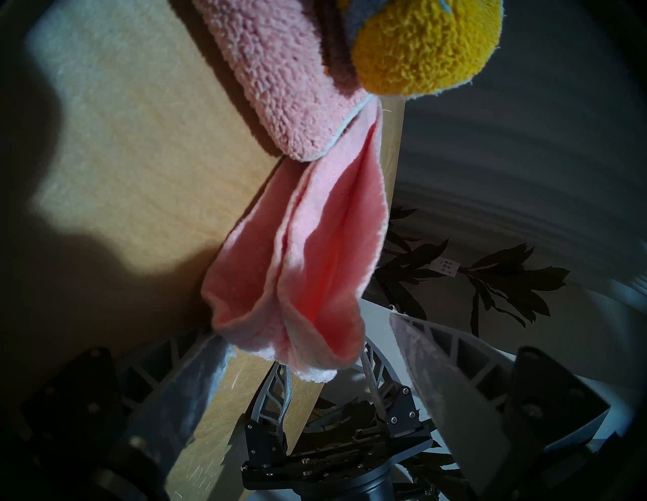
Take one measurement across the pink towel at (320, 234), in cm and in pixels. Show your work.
True size ≈ 6.1 cm
Edges: (243, 219), (381, 246)
Size in the image = √((381 − 243)² + (246 − 219)²) = 141 px
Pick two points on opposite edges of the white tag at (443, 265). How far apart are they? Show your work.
True size ≈ 12.1 cm
Edges: (431, 262), (457, 270)
Size in the image = √((457 − 431)² + (270 − 262)²) = 27 px
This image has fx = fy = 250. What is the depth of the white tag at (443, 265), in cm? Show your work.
Distance = focal length × true size ÷ size in the image = 250 × 12.1 ÷ 27 = 112.0 cm
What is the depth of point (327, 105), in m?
0.084
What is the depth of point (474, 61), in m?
0.061
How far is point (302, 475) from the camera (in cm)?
14.6
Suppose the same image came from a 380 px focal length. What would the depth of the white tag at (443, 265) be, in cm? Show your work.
Distance = focal length × true size ÷ size in the image = 380 × 12.1 ÷ 27 = 170.3 cm
